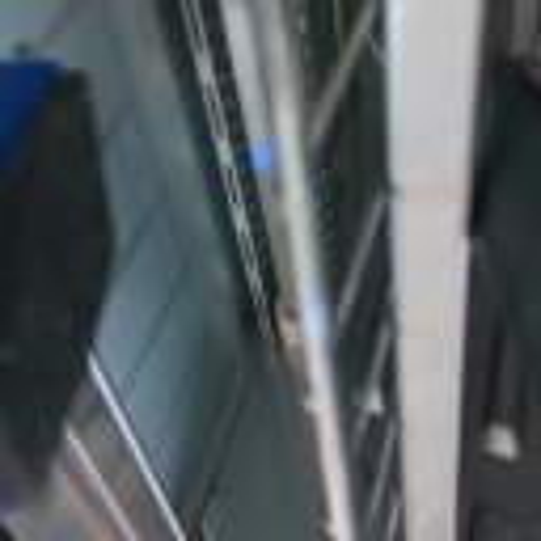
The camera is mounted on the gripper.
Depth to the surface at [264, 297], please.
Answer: 21.5 cm
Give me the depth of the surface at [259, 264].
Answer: 20.9 cm
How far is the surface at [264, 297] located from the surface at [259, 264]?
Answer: 1.2 cm
